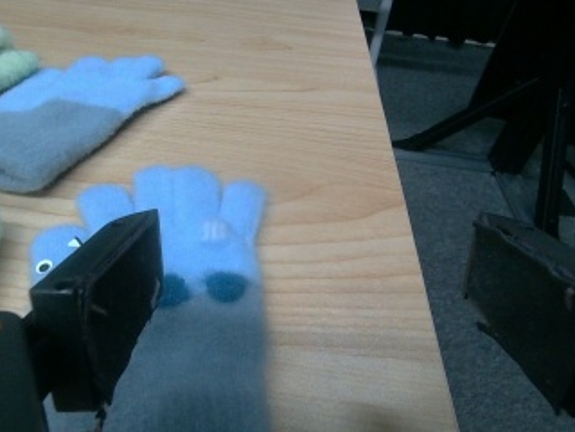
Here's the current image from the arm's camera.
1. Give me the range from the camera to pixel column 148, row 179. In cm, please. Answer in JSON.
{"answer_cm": 16.8}
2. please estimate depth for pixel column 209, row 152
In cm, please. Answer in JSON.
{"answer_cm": 19.8}
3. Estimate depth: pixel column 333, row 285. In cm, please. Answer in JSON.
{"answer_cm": 14.8}
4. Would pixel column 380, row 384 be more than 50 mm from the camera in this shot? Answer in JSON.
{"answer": true}
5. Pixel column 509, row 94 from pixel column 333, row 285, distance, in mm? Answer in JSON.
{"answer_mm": 1169}
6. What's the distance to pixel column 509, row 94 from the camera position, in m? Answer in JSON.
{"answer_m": 1.089}
